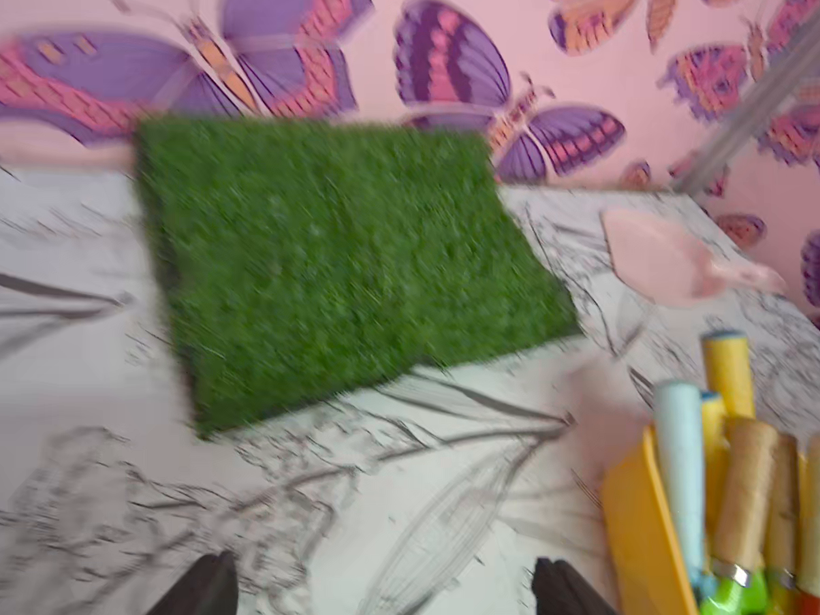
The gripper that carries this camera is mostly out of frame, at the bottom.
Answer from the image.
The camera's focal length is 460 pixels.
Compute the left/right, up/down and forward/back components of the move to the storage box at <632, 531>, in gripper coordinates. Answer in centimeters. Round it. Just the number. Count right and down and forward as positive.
(+15, +14, +13)
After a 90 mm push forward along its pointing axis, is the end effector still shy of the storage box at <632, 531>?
yes
